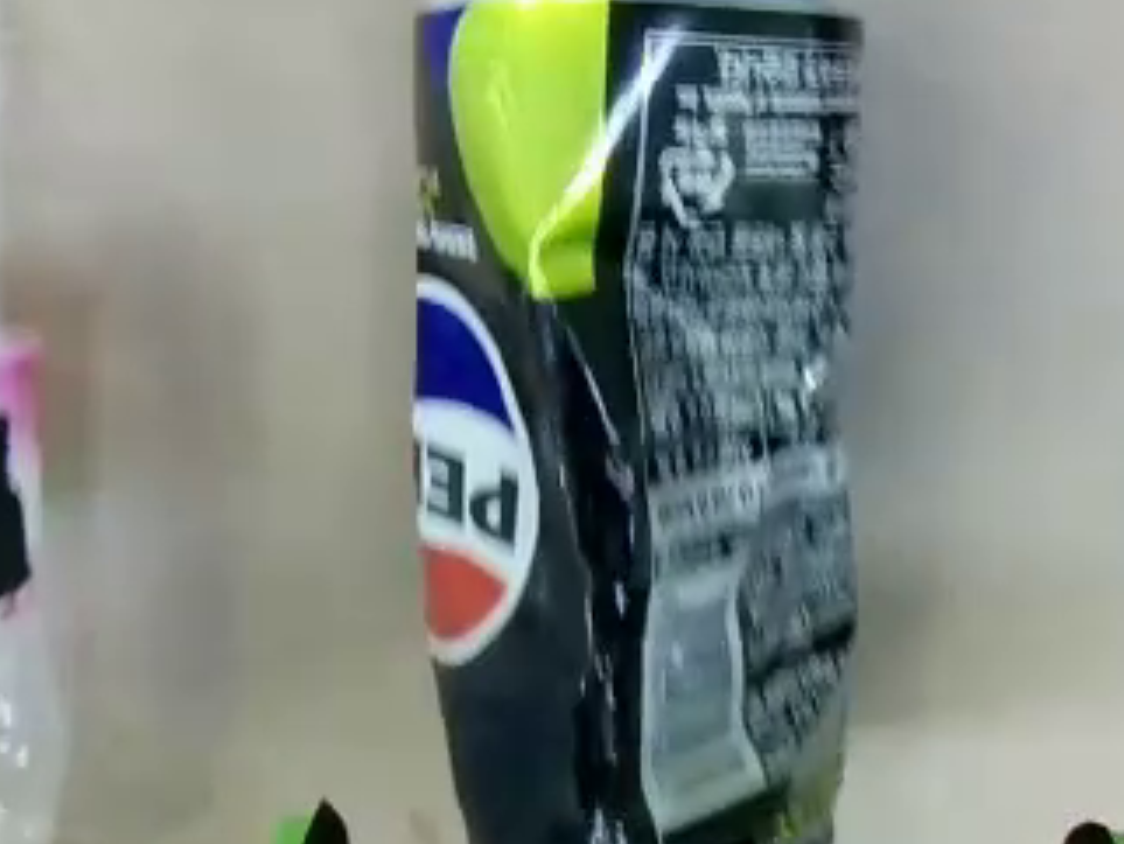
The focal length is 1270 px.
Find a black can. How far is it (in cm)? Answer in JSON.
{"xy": [632, 106], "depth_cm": 12.1}
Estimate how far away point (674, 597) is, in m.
0.14
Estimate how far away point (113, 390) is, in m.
0.18
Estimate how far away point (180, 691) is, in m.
0.20
